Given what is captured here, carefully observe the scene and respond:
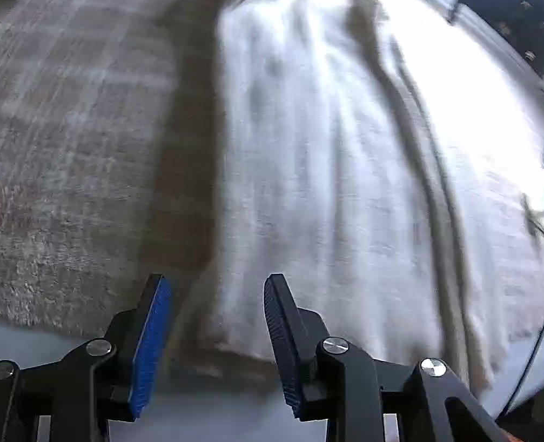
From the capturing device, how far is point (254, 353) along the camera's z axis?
16.1 centimetres

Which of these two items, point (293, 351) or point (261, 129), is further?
point (261, 129)

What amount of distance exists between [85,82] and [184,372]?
0.185 m

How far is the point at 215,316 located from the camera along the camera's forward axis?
157 mm

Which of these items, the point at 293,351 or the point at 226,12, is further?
the point at 226,12

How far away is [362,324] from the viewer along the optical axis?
19.7cm

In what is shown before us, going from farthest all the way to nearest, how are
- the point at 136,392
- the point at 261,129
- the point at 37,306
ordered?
the point at 261,129 → the point at 37,306 → the point at 136,392

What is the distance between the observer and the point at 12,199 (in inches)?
5.41

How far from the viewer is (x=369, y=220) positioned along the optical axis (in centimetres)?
22.8

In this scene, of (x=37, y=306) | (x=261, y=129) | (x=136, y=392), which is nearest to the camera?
(x=136, y=392)

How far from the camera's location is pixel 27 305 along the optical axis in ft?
0.421

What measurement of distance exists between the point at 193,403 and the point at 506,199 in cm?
40.8

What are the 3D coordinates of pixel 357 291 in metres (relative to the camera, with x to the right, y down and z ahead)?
(0.055, 0.045, 0.203)

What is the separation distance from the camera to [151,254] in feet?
0.533

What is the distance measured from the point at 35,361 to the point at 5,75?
18.2 centimetres

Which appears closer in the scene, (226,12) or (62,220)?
(62,220)

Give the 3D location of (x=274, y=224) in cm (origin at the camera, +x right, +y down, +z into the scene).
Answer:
(0.2, 0.2, 19.3)

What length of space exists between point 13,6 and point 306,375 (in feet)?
1.044

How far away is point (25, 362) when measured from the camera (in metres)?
0.119

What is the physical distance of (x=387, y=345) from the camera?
20.2 cm

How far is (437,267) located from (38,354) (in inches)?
10.89

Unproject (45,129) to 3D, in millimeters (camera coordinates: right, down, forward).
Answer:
(-130, -52, 155)

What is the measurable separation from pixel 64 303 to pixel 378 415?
146 millimetres
